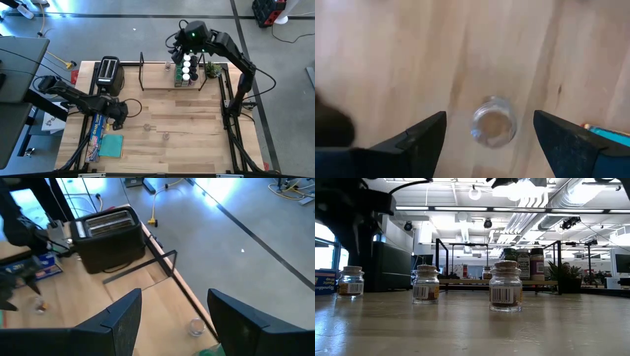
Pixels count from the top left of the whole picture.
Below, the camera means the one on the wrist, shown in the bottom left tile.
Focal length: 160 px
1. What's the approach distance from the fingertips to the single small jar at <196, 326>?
About 237 millimeters
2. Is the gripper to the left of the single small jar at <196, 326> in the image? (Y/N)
Y
